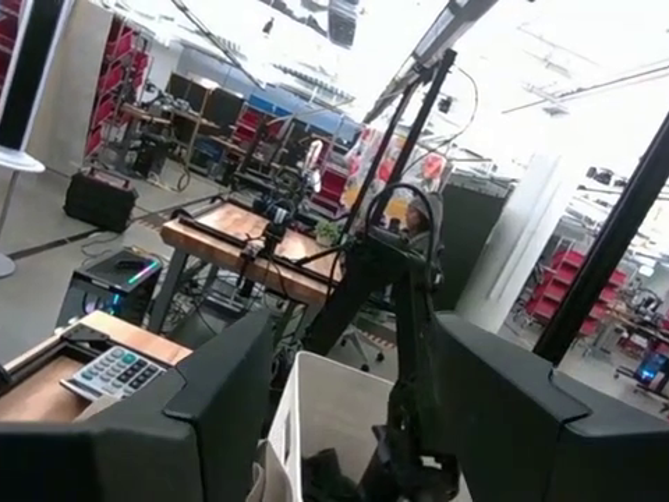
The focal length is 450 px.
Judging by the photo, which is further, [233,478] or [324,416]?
[324,416]

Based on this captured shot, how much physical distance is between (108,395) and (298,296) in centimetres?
111.0

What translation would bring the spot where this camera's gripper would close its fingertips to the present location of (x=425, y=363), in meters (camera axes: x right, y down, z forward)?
(0.095, 0.104, 0.393)

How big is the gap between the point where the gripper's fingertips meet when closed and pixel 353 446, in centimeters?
54.4

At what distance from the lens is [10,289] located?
2.530 metres

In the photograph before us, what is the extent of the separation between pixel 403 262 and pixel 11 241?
3.391m

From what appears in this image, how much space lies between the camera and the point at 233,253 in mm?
1751

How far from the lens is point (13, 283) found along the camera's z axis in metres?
2.591

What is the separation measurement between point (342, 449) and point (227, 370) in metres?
0.577

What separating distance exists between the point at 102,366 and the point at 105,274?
1.294 meters

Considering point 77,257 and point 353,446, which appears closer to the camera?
point 353,446

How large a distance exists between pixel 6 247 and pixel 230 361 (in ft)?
11.853

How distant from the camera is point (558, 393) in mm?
67

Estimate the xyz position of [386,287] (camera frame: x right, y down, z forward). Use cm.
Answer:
(6.8, 4.9, 60.4)

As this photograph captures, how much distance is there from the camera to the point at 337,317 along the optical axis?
679 millimetres

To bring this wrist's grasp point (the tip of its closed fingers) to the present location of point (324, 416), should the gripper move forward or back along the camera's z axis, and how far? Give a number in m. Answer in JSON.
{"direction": "forward", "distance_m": 0.483}

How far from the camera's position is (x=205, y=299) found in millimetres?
2754

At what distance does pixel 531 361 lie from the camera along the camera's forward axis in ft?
0.256

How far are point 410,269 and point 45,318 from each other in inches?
99.97

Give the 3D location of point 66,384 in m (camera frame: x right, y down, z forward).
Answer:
(-0.392, 0.194, 0.635)

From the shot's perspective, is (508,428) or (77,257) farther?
(77,257)

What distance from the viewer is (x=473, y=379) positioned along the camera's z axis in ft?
0.267

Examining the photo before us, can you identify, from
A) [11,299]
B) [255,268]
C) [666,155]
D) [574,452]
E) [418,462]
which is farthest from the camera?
[11,299]

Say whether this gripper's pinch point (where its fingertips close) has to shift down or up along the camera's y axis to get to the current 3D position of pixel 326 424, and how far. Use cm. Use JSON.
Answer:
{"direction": "down", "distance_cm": 20.9}

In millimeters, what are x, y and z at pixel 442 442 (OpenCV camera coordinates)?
(107, 191, 452)

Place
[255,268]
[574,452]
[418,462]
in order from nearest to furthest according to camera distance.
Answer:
[574,452]
[418,462]
[255,268]

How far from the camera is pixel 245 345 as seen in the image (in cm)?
8.2
